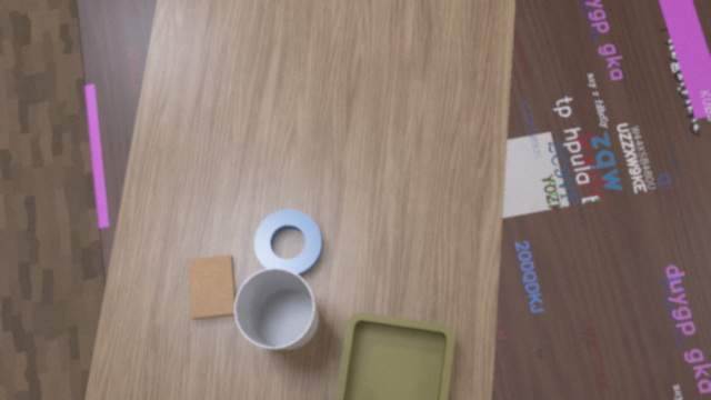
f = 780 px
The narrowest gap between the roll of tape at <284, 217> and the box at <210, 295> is 23 mm.
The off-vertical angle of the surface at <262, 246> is 90 degrees.
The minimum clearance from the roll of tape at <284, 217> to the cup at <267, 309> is 8 mm.
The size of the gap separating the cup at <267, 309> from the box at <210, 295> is 19 mm.
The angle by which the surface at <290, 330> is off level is 0 degrees.
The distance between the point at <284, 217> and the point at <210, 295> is 97 mm.
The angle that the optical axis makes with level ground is 76 degrees.
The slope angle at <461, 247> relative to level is 0 degrees.
